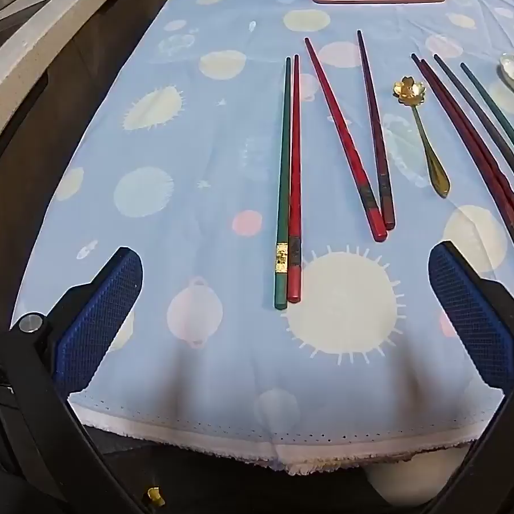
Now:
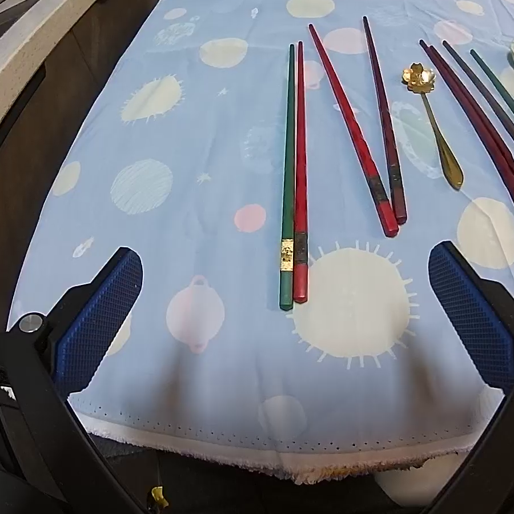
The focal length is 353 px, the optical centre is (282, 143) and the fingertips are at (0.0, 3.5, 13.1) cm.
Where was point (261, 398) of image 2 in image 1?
[256, 392]
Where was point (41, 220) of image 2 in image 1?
[44, 224]
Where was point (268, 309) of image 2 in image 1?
[263, 308]
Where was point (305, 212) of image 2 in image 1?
[299, 218]
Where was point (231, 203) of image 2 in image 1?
[228, 208]
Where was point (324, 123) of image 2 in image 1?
[317, 134]
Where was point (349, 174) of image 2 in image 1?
[341, 182]
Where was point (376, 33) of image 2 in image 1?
[369, 47]
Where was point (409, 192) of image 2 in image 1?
[397, 199]
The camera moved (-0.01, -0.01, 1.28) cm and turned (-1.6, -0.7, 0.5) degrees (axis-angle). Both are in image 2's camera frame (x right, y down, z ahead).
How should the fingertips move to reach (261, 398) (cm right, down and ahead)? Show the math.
In image 1: (256, 392)
Lens distortion: too large to triangulate
Estimated depth ≈ 13.7 cm
Right of the camera ≈ -1.0 cm
Down from the camera ≈ 12.2 cm
From the fingertips = (right, down, depth) − fingertips = (-1.0, 12.2, 13.7) − (0.0, 3.5, 13.1) = (-1.0, 8.7, 0.6) cm
If I closed now, would that point be between the fingertips? no
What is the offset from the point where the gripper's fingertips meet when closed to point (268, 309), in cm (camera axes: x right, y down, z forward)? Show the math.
In image 1: (263, 308)
Lens distortion: too large to triangulate
Estimated depth ≈ 16.9 cm
Right of the camera ≈ -0.7 cm
Down from the camera ≈ 8.6 cm
From the fingertips = (right, down, depth) − fingertips = (-0.7, 8.6, 16.9) − (0.0, 3.5, 13.1) = (-0.7, 5.1, 3.8) cm
If I closed now, would that point be between the fingertips? no
